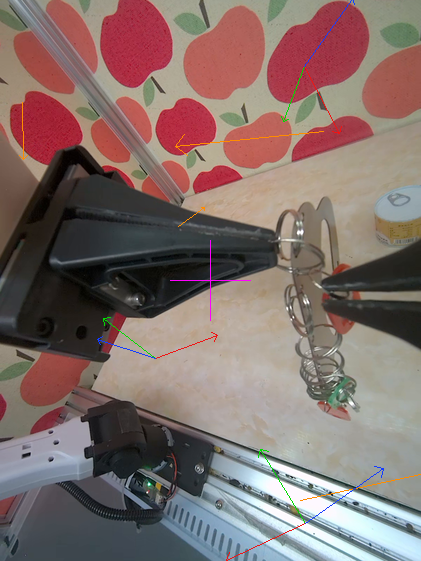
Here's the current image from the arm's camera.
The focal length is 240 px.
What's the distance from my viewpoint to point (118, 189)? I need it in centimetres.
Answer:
About 10.1 centimeters
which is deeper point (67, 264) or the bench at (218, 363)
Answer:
The bench at (218, 363)
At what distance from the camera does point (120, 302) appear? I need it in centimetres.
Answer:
About 12.0 centimeters
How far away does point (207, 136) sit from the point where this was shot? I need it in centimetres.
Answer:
About 74.1 centimeters
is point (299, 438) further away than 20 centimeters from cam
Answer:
Yes
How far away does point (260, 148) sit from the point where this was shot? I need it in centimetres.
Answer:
About 73.2 centimeters
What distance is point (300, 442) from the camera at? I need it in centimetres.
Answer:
About 31.3 centimeters
